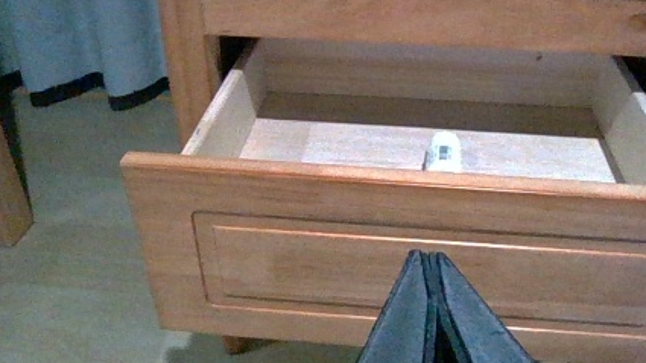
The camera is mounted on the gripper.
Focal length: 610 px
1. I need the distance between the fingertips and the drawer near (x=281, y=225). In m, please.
0.260
